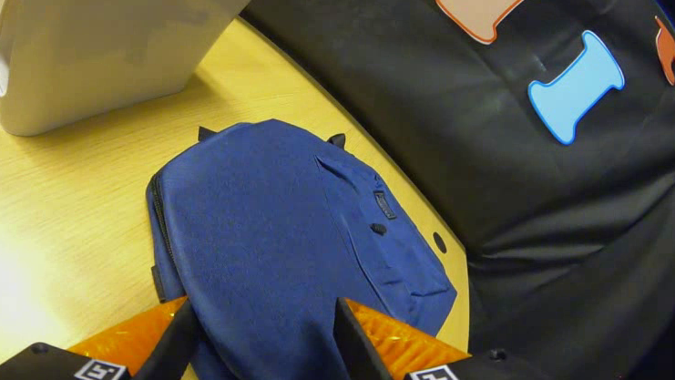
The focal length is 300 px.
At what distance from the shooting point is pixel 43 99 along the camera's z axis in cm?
12.0

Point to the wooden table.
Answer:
(15, 227)

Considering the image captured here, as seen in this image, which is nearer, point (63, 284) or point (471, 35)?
point (63, 284)

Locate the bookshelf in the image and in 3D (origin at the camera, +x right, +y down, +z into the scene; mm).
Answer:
(106, 17), at (-149, -136, 114)

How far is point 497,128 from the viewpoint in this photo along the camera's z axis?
1.944ft

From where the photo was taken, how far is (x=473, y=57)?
53.0 cm

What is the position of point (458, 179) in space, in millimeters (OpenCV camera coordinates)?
(315, -29, 701)

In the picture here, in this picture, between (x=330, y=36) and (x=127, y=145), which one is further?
(x=330, y=36)

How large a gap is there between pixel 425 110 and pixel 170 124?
0.557m

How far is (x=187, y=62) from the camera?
263 mm

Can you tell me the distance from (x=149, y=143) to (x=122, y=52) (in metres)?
0.107

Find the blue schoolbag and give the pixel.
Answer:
(287, 245)

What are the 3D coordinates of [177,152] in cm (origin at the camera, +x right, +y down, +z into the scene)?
(-15.8, -4.3, 25.5)

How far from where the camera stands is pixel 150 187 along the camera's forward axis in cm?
20.0

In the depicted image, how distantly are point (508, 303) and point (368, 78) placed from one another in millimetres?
886

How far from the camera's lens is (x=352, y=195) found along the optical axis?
0.406 meters

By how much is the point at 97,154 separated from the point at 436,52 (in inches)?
25.68

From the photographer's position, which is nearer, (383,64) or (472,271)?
(383,64)

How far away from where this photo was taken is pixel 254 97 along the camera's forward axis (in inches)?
16.69

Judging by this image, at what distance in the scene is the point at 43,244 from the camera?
0.378ft
